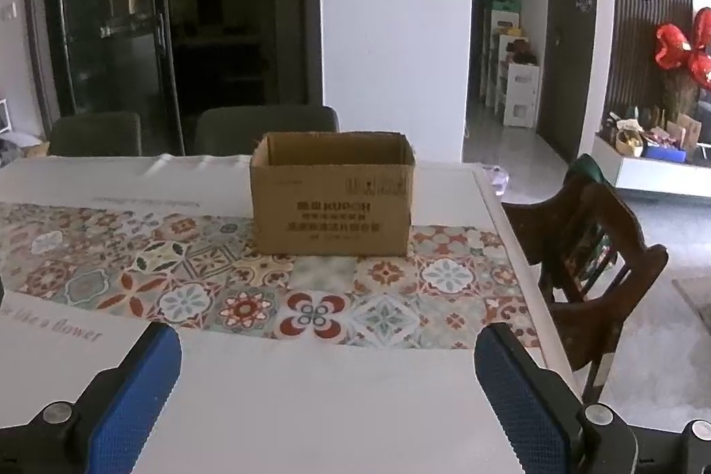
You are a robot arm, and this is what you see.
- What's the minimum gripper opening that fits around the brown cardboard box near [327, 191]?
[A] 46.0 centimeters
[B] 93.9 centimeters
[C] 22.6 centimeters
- C
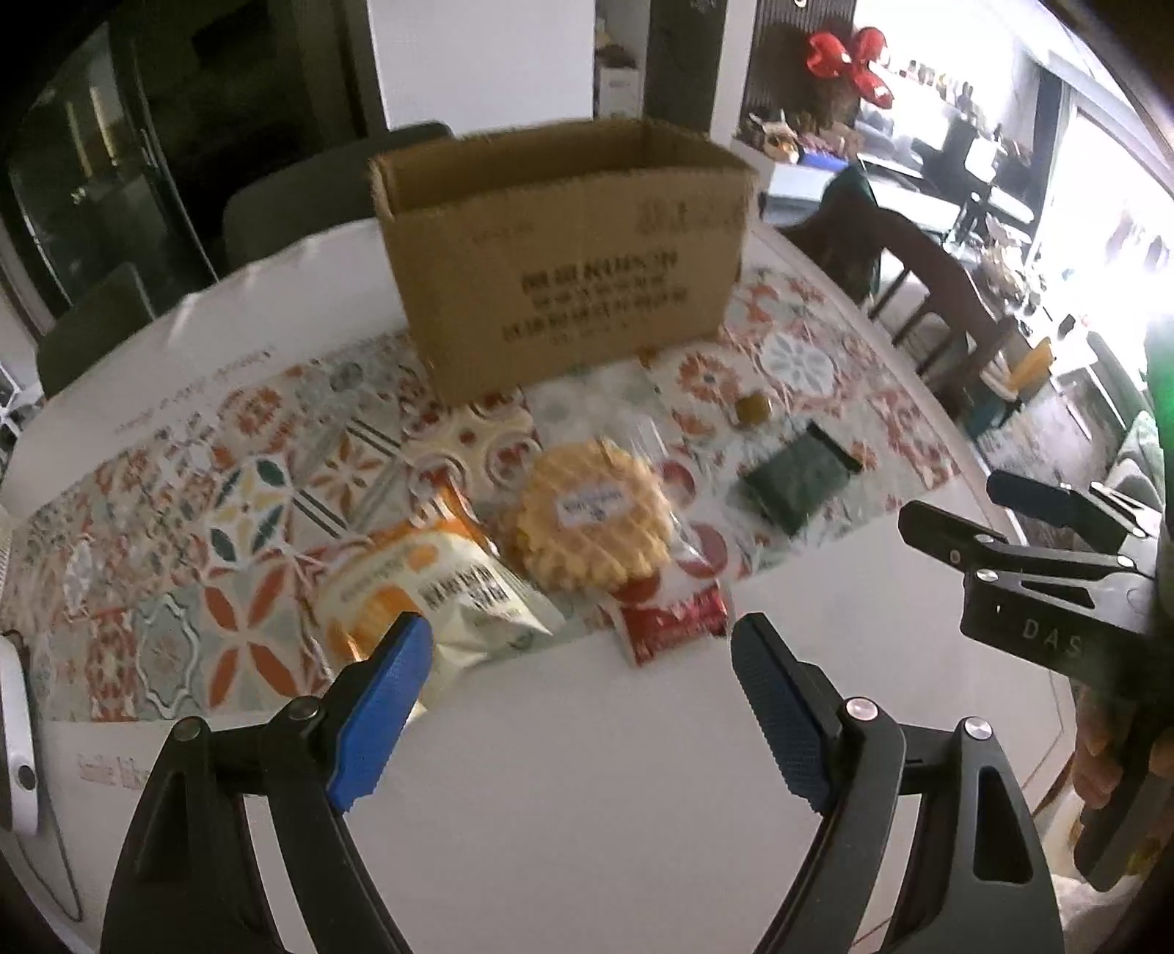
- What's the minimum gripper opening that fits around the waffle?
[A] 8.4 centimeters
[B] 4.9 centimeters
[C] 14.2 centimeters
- A
